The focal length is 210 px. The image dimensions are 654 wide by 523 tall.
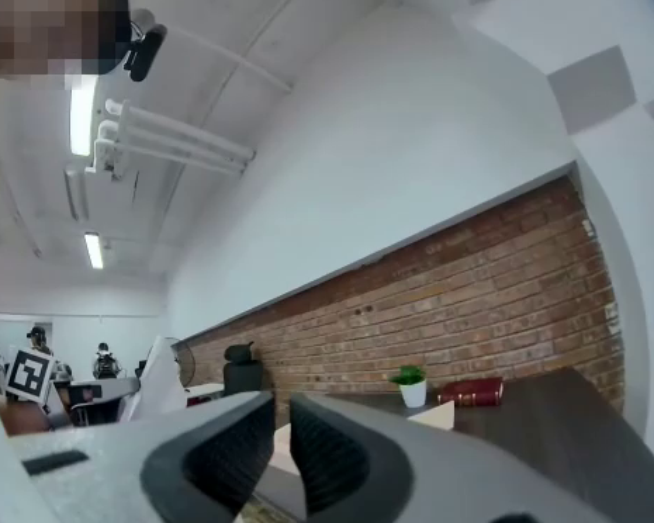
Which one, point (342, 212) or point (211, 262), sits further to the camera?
point (211, 262)

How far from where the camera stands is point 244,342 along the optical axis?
184.3 centimetres

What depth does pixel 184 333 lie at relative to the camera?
2.76m

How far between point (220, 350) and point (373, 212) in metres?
2.27

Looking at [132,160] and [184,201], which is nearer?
[132,160]

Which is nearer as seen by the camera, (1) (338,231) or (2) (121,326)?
(1) (338,231)

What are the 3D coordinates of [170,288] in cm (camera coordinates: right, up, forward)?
(-315.9, -48.4, 359.3)

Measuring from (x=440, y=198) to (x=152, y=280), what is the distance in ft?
17.11

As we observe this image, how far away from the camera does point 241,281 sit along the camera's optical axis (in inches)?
68.02

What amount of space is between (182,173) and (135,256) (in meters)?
2.53

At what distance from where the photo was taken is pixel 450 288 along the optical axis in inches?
34.80

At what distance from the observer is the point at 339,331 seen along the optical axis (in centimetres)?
120.5

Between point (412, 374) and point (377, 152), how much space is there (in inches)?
40.11

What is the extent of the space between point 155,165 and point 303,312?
91.71 inches

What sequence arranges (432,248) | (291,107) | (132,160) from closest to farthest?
(432,248), (291,107), (132,160)

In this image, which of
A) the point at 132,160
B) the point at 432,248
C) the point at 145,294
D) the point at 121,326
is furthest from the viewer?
the point at 145,294

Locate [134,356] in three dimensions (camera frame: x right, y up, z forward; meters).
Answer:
(-3.827, -1.818, 2.917)

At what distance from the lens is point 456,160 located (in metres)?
0.80

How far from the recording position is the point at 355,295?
1.18 metres

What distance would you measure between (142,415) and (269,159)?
1.83 meters

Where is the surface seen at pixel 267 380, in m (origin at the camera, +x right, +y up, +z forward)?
(-0.473, -0.988, 1.545)

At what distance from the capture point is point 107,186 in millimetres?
1470

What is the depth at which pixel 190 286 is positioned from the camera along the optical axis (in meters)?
2.69
